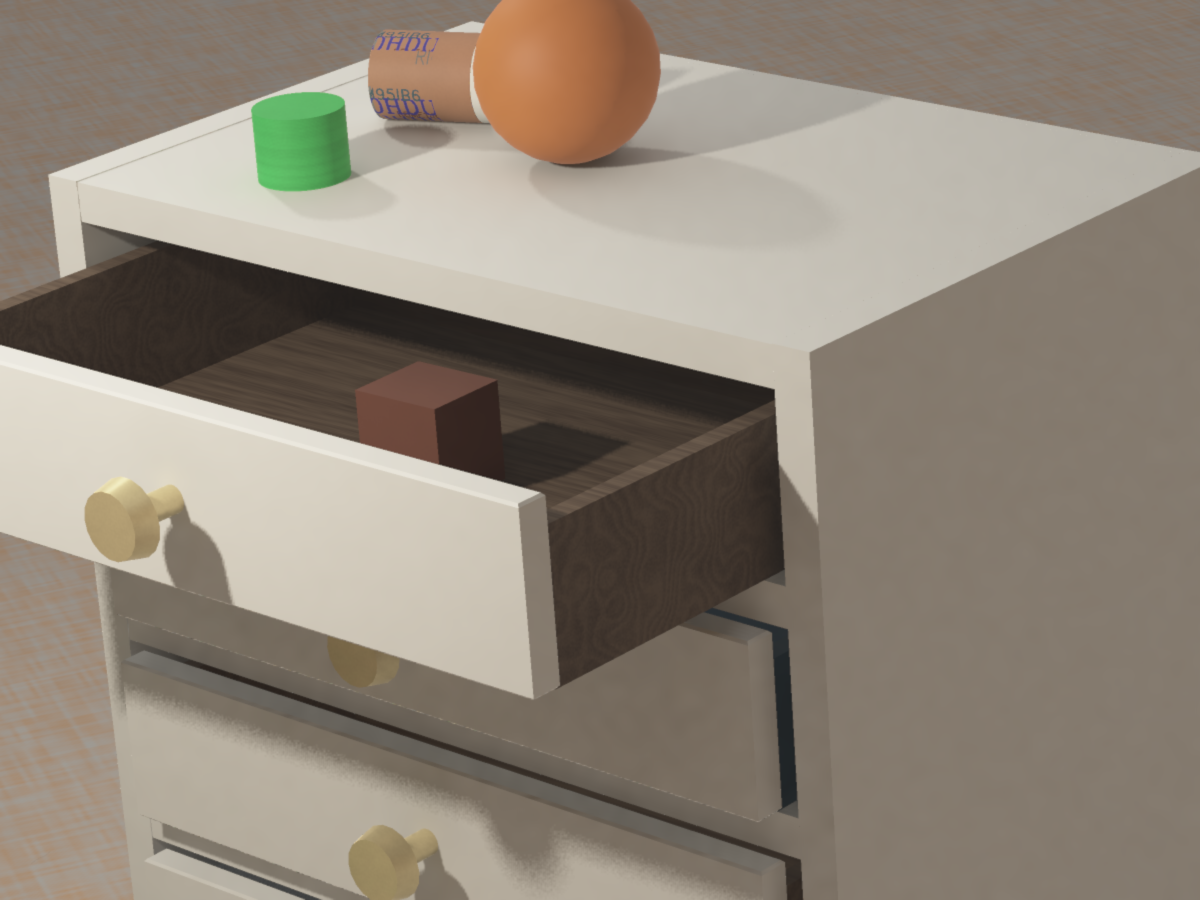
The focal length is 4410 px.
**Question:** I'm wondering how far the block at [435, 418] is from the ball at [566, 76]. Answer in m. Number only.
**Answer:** 0.14

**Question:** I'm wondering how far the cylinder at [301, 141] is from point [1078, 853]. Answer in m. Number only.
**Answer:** 0.37

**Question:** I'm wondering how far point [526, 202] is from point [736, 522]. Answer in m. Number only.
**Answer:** 0.18

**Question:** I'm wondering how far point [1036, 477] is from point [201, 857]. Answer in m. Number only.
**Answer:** 0.41

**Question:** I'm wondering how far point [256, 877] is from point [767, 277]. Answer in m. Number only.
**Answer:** 0.39

